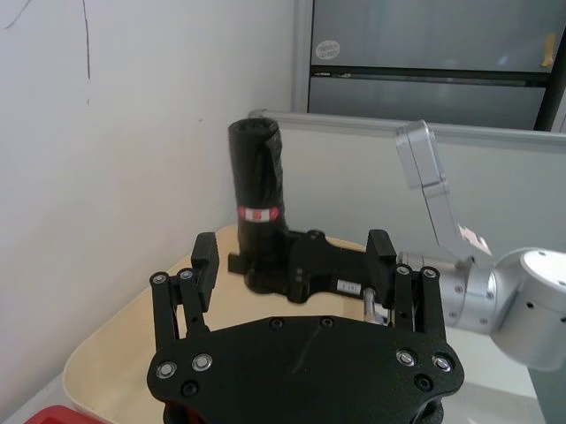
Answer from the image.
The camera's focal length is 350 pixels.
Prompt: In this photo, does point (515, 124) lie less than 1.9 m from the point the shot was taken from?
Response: Yep.

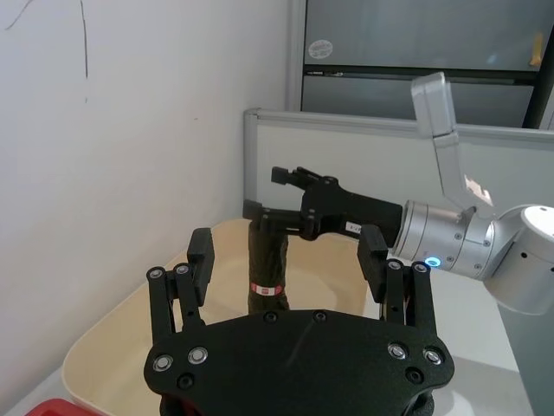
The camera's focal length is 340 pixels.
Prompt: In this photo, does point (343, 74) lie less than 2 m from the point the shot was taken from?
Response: Yep.

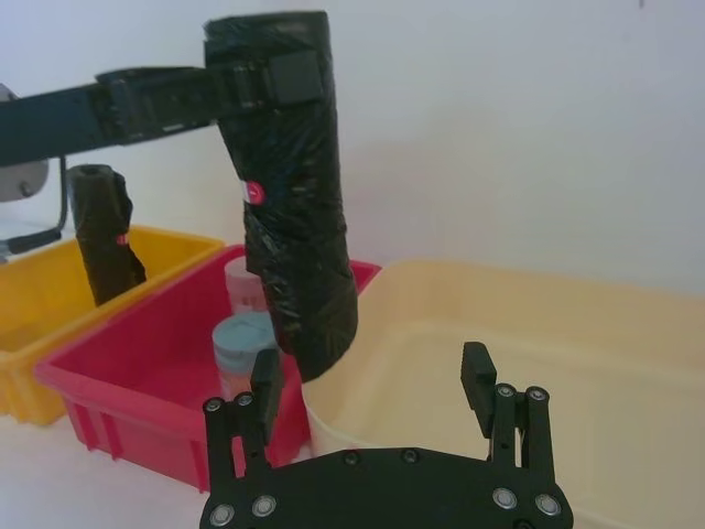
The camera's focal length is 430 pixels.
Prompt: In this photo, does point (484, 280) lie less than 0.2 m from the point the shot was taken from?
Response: Nope.

